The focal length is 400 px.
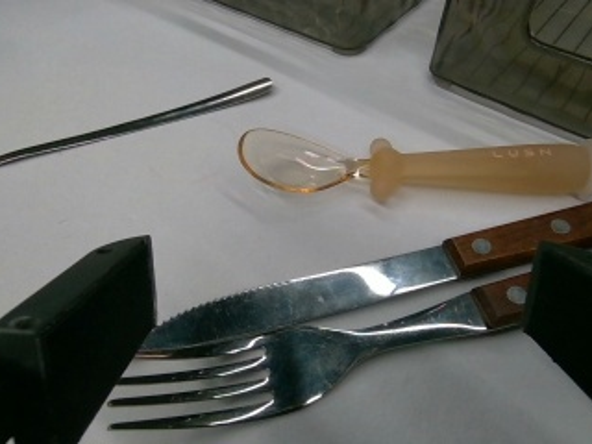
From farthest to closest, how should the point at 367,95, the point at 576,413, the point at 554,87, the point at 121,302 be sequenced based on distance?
the point at 367,95 > the point at 554,87 > the point at 576,413 > the point at 121,302

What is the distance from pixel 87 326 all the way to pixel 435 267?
0.10 meters

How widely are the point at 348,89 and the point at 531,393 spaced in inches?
5.59

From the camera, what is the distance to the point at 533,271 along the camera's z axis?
81 millimetres

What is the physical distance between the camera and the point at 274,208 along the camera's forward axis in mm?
152

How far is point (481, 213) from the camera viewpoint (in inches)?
5.68

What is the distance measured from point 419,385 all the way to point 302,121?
11.8cm

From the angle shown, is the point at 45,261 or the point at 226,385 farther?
the point at 45,261

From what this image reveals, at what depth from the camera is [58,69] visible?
0.22m

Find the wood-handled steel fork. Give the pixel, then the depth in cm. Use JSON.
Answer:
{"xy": [276, 363], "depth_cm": 11.7}

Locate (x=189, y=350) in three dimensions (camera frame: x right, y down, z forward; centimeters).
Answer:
(-3.2, 3.9, 12.1)

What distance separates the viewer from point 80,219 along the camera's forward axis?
6.13 inches

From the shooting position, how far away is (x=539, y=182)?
141 millimetres

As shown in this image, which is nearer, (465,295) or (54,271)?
(465,295)

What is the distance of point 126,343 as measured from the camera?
7.4 cm

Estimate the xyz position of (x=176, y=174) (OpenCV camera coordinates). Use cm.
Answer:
(-4.9, -1.9, 16.6)

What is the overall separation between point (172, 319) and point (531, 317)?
99 millimetres

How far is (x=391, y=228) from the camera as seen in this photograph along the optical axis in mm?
143
